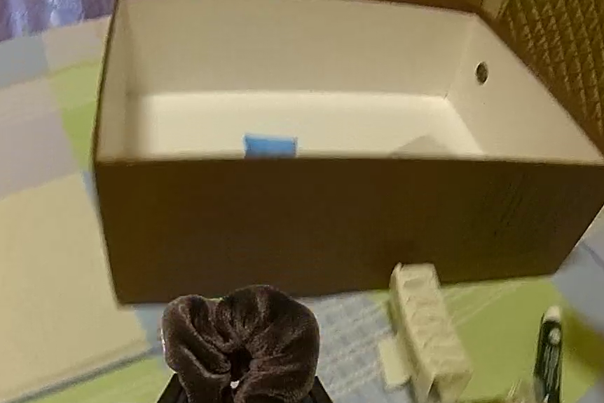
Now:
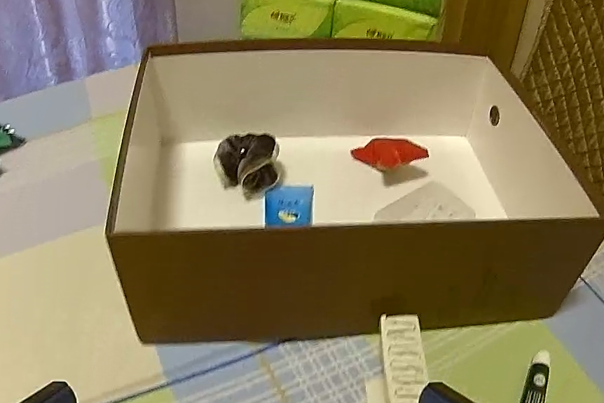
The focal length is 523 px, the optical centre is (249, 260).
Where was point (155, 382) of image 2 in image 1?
[138, 350]
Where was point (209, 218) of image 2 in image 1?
hidden
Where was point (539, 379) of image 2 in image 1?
[553, 336]
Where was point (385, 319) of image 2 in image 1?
[399, 270]
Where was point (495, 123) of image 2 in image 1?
[482, 80]
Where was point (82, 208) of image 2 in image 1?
[41, 161]
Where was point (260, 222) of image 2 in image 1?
hidden
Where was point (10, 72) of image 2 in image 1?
out of view
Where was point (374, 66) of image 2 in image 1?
[360, 17]
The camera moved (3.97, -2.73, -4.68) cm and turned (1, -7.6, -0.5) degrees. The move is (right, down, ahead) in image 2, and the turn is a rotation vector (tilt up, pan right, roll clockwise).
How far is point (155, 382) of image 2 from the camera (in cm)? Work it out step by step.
Match in image 1: (138, 350)
Lens distortion: small
Without the rotation = (138, 350) rotated by (-1, 7.6, 0.5) degrees = (208, 357)
Parallax in x = 208 - 155 = 53 px
Pixels from centre = 208 - 249 = -41 px
Depth = (focal length * move right - pixels from centre * move ahead) / parallax = (523 * 3.97 - (-41) * (-4.68)) / 53 = (2076.31 - 191.88) / 53 = 1884.43 / 53 = 35.6 cm
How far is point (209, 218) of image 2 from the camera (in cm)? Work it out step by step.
Match in image 1: hidden, so can't triangulate
Depth by eye ≈ 45.3 cm
